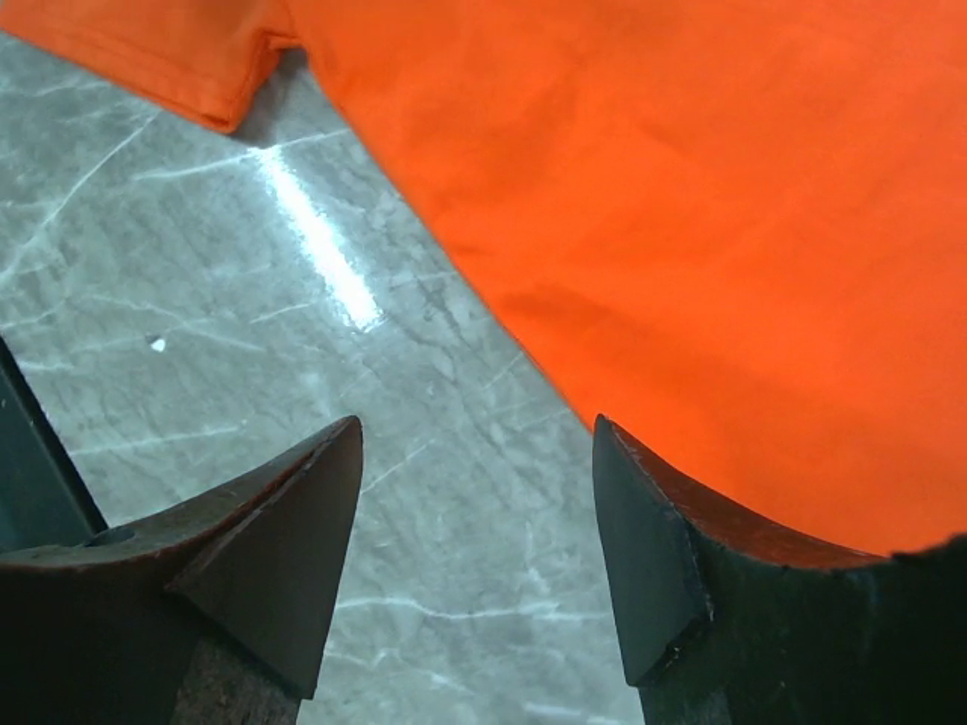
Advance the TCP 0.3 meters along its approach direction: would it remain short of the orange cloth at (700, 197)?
nope

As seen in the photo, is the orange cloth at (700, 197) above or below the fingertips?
The orange cloth at (700, 197) appears above the fingertips in the photo.

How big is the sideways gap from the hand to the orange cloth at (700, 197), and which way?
Approximately 3.6 inches to the right.

